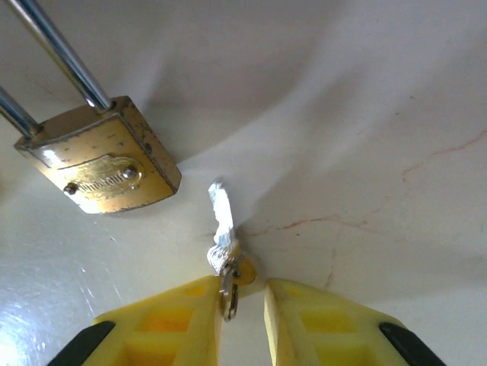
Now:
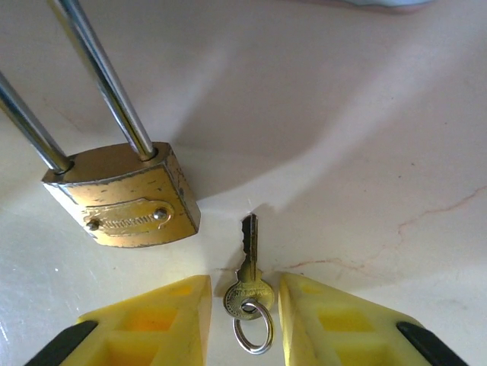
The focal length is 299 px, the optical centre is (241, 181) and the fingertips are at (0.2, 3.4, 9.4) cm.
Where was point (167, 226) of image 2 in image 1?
[141, 186]
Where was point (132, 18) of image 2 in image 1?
out of view
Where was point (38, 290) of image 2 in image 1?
[47, 263]
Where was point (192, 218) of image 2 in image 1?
[166, 177]
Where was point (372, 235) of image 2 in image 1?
[373, 186]
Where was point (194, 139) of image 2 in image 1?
[167, 98]
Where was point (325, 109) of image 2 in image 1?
[302, 44]
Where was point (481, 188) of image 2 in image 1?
out of view
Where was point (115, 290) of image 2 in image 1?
[114, 261]
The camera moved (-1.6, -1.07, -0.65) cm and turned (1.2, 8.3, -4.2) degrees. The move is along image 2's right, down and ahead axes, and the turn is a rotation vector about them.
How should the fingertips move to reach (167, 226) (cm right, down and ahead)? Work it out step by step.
Same point in image 1: (141, 186)
Lens distortion: small
Corrected for the turn = (141, 186) rotated by (-1.2, -8.3, 4.2) degrees = (90, 183)
Disparity in x = 90 − 167 = -77 px
Pixels from centre = 90 − 241 = -151 px
Depth = (focal length × move right − pixels from centre × move ahead) / disparity = (299 × (-1.6) − (-151) × (-0.65)) / (-77) = (-478.4 − 98.15) / (-77) = -576.55 / (-77) = 7.5 cm
Right of the camera = (x − centre x) × depth / focal length = (167 − 241) × 7.5 / 299 = -1.9 cm
Down from the camera = (y − centre y) × depth / focal length = (226 − 181) × 7.5 / 299 = 1.1 cm
Offset = (right, down, depth) − fingertips = (-1.9, 1.1, 7.5) − (0.2, 3.4, 9.4) = (-2.1, -2.3, -1.9) cm
Between the fingers? no
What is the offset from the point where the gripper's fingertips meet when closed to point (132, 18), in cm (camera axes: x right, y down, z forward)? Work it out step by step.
Same point in image 1: out of view, so can't triangulate
Depth by eye ≈ 7.5 cm
Right of the camera = (x − centre x) × depth / focal length = (132 − 241) × 7.5 / 299 = -2.7 cm
Down from the camera = (y − centre y) × depth / focal length = (18 − 181) × 7.5 / 299 = -4.1 cm
Offset = (right, down, depth) − fingertips = (-2.7, -4.1, 7.5) − (0.2, 3.4, 9.4) = (-2.9, -7.5, -1.9) cm
Between the fingers? no
